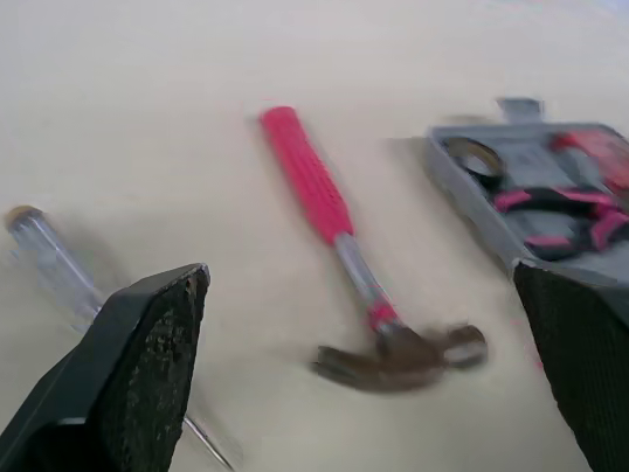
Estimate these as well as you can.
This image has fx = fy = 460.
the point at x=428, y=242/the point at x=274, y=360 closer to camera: The point at x=274, y=360.
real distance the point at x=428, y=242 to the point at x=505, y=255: 4 cm.
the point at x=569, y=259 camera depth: 23 cm.
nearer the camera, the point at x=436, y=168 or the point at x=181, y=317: The point at x=181, y=317.
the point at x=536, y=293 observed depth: 9 cm.
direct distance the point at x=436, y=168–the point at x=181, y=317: 22 cm.
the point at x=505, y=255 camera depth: 23 cm.
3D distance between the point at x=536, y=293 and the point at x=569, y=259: 16 cm.
